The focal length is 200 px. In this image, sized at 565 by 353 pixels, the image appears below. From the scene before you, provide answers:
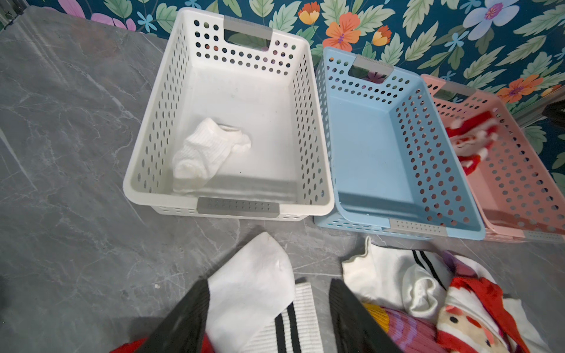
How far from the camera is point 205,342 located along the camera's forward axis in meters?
0.067

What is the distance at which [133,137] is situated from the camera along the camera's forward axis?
283mm

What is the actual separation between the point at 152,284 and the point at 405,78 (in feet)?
1.680

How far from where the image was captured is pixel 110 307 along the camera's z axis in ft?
0.658

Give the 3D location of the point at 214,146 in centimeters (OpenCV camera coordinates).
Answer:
(-8.0, -3.9, 27.0)

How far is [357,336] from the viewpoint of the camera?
69 mm

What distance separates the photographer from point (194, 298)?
2.80 inches

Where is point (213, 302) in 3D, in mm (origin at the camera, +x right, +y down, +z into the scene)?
(-23, 46, 77)

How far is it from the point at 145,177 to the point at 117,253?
0.297 feet

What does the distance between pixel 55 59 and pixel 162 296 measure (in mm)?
376

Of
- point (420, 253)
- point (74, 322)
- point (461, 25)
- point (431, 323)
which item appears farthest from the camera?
point (461, 25)

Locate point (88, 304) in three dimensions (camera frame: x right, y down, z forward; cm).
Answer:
(-18.5, 12.0, 19.7)

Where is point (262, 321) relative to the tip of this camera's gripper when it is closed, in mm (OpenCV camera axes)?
(-12, 97, 120)

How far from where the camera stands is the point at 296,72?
0.370m

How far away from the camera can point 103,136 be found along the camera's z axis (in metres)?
0.273

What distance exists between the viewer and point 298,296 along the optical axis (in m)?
0.239

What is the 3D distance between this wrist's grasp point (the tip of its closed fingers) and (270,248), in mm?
151

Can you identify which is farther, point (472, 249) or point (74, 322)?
point (472, 249)

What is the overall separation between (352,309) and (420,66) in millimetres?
569

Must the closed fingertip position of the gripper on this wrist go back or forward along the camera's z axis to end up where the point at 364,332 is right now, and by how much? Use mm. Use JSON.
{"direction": "back", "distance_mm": 31}

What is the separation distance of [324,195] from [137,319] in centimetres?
23.2

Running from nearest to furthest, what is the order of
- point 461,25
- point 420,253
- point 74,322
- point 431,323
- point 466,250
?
1. point 74,322
2. point 431,323
3. point 420,253
4. point 466,250
5. point 461,25

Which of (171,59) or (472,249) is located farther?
(472,249)

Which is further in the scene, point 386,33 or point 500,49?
point 500,49

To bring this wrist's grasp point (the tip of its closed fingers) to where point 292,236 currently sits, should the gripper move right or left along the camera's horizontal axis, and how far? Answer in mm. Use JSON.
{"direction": "right", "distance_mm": 27}

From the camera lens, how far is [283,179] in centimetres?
30.8

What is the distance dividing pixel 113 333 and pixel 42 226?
0.444 ft
